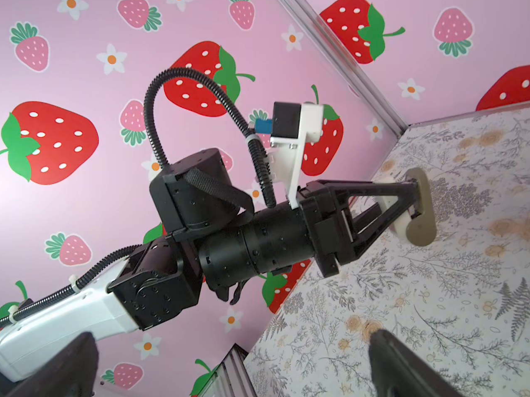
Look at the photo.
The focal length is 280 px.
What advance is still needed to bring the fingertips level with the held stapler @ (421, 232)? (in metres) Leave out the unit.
0.149
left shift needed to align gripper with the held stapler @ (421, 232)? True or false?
false
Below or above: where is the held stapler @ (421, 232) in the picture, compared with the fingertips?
above
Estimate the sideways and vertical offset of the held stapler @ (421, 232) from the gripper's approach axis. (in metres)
0.174 right, 0.063 down
